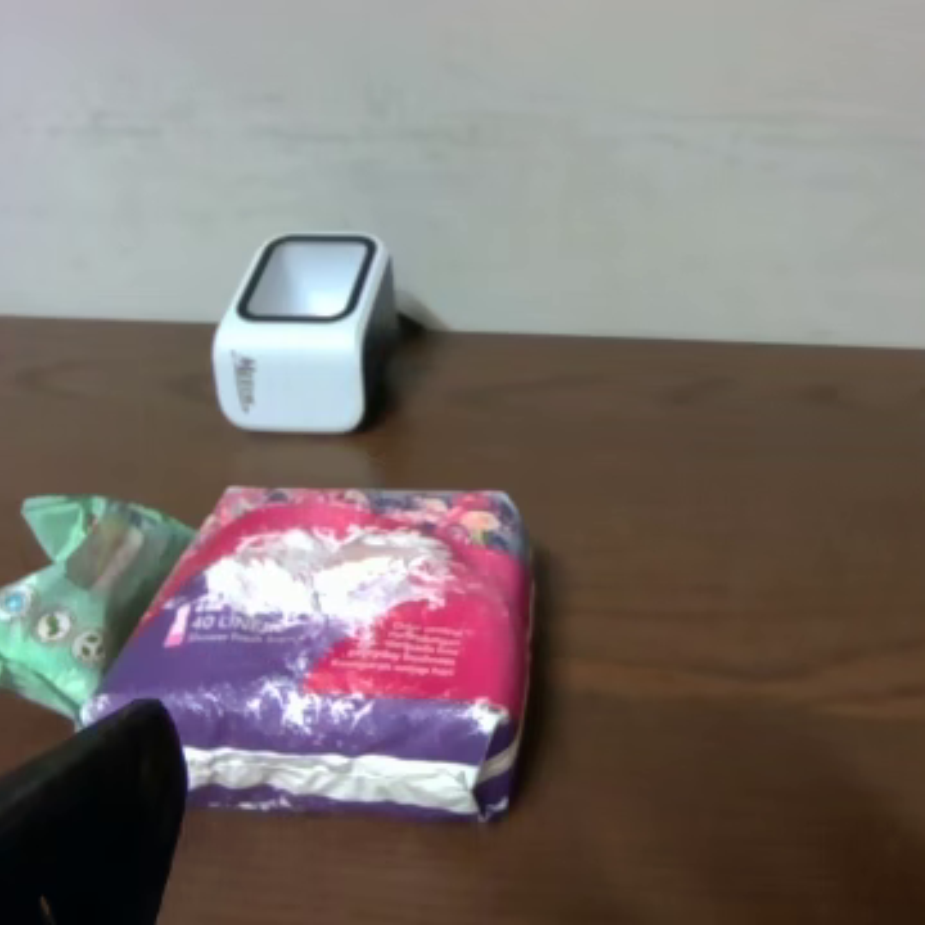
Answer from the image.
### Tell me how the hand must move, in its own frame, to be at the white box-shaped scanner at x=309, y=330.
Left 6.2 in, down 2.3 in and forward 15.1 in

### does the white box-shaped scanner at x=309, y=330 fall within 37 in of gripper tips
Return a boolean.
True

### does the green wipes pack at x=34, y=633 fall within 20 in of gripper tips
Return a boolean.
True

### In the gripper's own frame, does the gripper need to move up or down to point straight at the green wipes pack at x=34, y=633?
Down

